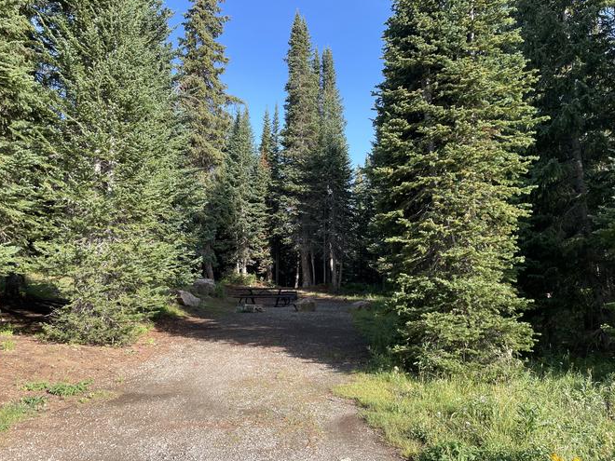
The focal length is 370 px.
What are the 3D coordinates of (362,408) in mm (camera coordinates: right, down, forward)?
(945, 3045, 6288)

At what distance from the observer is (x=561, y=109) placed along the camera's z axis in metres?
10.1

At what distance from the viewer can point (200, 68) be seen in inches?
1018

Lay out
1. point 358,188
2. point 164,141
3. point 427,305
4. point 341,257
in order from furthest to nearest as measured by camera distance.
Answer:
point 358,188 → point 341,257 → point 164,141 → point 427,305

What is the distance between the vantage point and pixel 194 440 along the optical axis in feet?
16.7

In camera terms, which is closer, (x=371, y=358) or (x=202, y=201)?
(x=371, y=358)

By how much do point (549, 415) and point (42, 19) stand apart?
49.9 feet

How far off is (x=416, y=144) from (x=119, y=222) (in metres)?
8.44

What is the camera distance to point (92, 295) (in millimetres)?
9396

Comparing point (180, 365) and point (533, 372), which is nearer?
point (533, 372)

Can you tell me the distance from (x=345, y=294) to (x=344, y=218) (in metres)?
7.65

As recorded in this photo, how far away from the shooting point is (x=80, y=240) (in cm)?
964

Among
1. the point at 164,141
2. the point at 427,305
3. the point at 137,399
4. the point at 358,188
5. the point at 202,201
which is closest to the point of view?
the point at 137,399

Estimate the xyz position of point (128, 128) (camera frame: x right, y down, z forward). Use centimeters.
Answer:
(-507, -289, 1024)

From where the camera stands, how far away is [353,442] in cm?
507

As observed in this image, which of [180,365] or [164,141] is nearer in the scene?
[180,365]

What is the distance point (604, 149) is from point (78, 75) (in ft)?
46.4

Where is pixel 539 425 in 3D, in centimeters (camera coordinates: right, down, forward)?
(282, 237, 452)

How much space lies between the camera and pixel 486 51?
8347 millimetres

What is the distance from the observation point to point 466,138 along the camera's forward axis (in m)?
8.09

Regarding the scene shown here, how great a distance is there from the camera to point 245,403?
655cm

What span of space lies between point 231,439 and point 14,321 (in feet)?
32.5

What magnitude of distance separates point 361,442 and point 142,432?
125 inches
